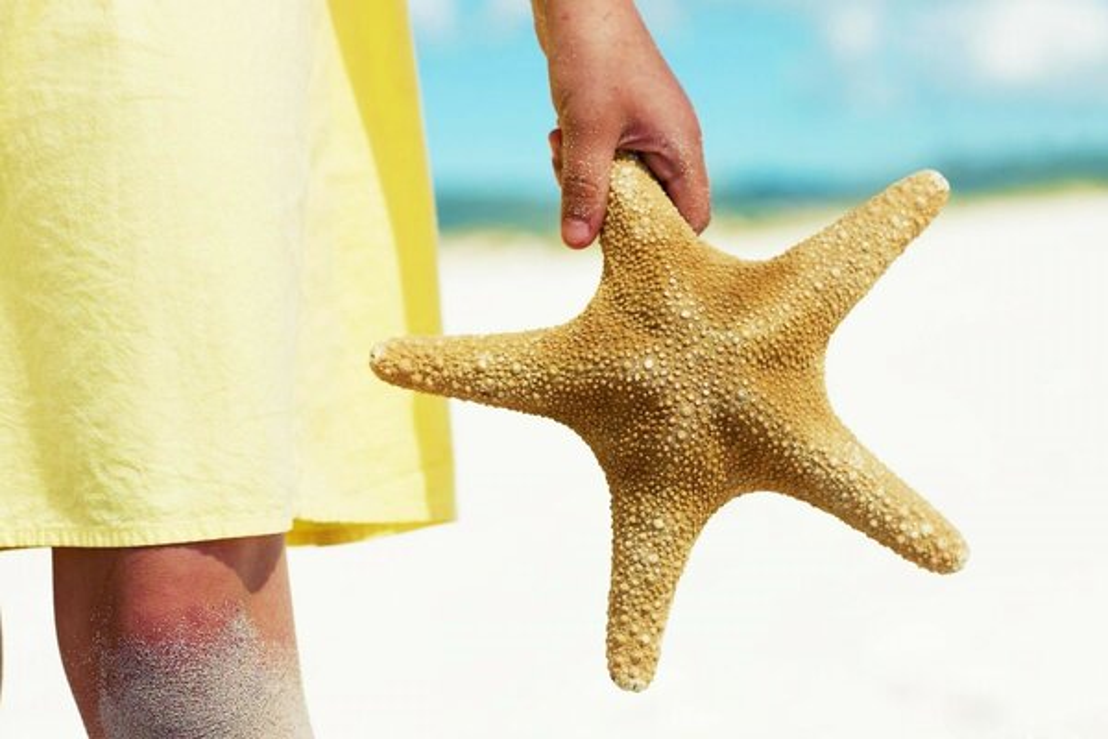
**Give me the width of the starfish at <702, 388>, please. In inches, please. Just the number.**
8.5

